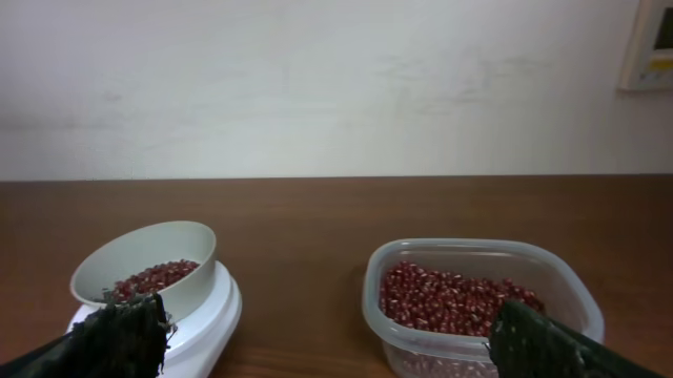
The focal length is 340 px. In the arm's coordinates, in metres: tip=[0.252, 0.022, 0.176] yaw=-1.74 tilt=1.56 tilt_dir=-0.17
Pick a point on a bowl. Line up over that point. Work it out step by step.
Bowl: at (166, 242)
Going straight down, the gripper lands: below the image
Offset right in the image ≈ -0.192 m
Offset up in the image ≈ 0.231 m
Image right, in the arm's axes = (cos(yaw), sin(yaw)) = (cos(-1.74), sin(-1.74)) = (-0.168, -0.986)
Image up, in the arm's axes = (-sin(yaw), cos(yaw)) = (0.986, -0.168)
Move = offset right * image right + offset up * image up = -0.192 * (-0.168, -0.986) + 0.231 * (0.986, -0.168) = (0.260, 0.151) m
Goal = tip + move = (0.252, 0.022) + (0.260, 0.151) = (0.512, 0.173) m
Length of the move = sqrt(0.260^2 + 0.151^2) = 0.301 m
Lined up to begin with (within 0.02 m)? 0.301 >= 0.02, so no
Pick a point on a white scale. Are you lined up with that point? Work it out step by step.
White scale: at (197, 342)
Going straight down, the gripper lands: below the image
Offset right in the image ≈ -0.131 m
Offset up in the image ≈ 0.131 m
Image right, in the arm's axes = (cos(yaw), sin(yaw)) = (cos(-1.74), sin(-1.74)) = (-0.168, -0.986)
Image up, in the arm's axes = (-sin(yaw), cos(yaw)) = (0.986, -0.168)
Move = offset right * image right + offset up * image up = -0.131 * (-0.168, -0.986) + 0.131 * (0.986, -0.168) = (0.151, 0.107) m
Goal = tip + move = (0.252, 0.022) + (0.151, 0.107) = (0.403, 0.129) m
Length of the move = sqrt(0.151^2 + 0.107^2) = 0.185 m
Lined up (within 0.02 m)? 0.185 >= 0.02, so no
